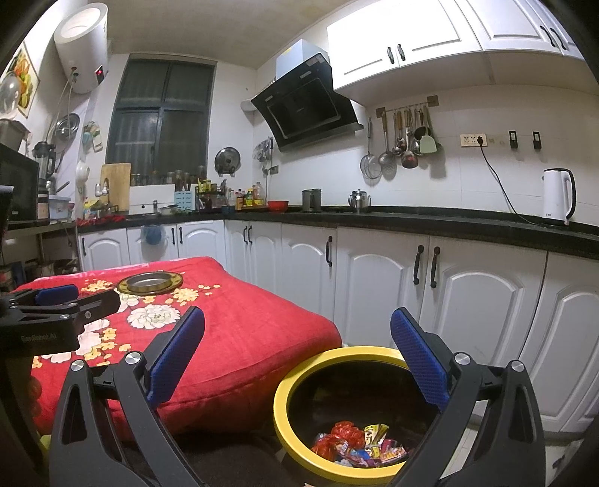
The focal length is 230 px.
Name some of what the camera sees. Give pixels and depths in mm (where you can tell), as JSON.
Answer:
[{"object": "yellow-rimmed trash bin", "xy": [300, 378], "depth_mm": 326}, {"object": "white kettle", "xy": [558, 195]}]

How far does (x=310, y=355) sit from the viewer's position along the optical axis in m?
0.361

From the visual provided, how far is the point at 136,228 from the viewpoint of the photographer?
1.406 metres

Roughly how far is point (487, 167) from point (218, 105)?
8.651ft

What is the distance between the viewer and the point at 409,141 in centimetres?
111.2

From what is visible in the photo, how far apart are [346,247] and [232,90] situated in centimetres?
252.9

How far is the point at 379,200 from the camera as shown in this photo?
136.1 centimetres

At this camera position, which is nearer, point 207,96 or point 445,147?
point 445,147

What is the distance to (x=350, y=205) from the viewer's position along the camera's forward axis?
1339 millimetres

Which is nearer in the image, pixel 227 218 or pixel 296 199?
pixel 227 218

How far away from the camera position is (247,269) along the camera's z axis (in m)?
1.631

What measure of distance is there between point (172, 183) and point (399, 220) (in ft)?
7.142

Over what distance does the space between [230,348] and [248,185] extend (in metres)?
2.389

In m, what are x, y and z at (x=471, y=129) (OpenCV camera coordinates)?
(0.894, -0.601, 0.818)

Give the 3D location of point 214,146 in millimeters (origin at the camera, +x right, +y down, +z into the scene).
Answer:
(-914, -1094, 2243)

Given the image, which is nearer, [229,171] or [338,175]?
[338,175]

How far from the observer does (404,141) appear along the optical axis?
1137mm

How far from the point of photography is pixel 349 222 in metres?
0.860
